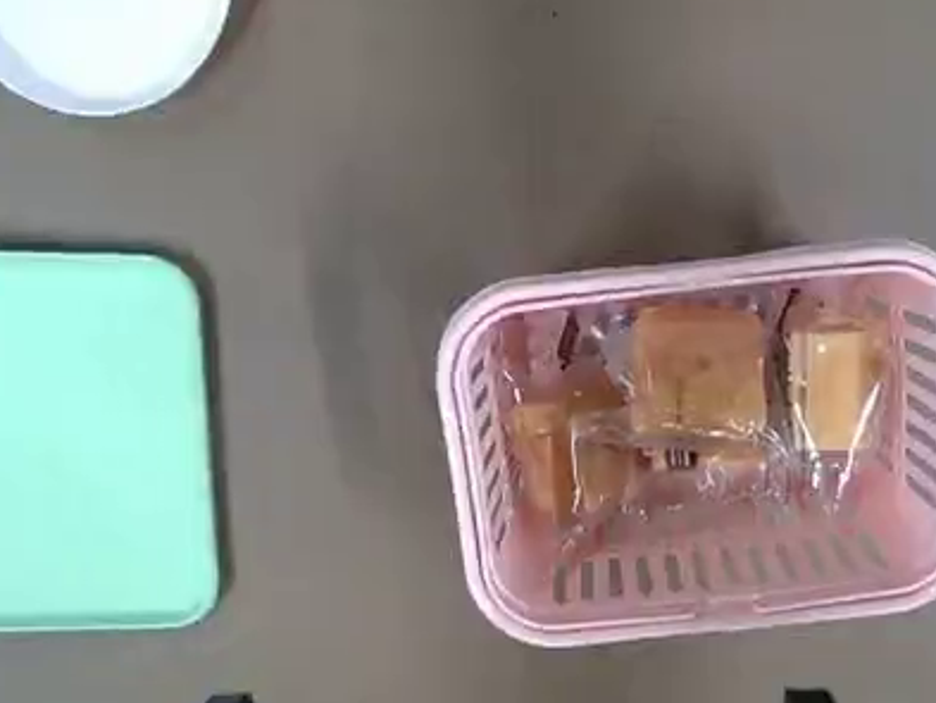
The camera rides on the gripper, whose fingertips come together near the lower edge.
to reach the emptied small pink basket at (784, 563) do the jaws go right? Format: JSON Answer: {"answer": true}
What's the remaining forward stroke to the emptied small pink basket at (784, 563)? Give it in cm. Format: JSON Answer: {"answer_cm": 37.0}
